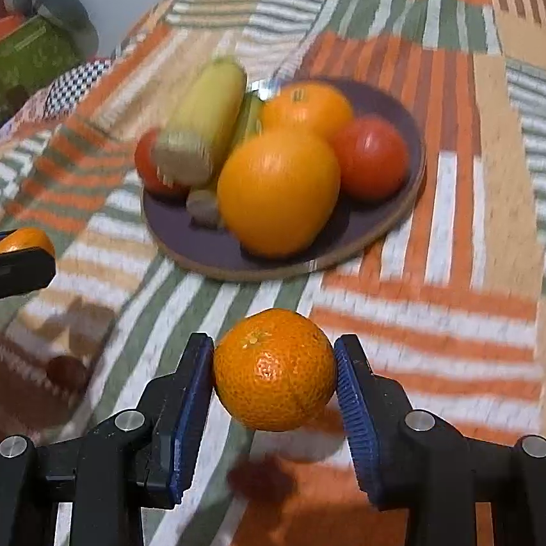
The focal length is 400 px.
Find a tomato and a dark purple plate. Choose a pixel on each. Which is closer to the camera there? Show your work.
Tomato: pixel (372, 151), depth ≈ 20.2 cm
Dark purple plate: pixel (212, 252), depth ≈ 23.2 cm
Depths: 20.2 < 23.2
Closer to the camera: tomato
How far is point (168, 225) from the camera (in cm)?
25.2
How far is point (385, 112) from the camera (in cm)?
26.0
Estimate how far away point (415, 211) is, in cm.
21.7
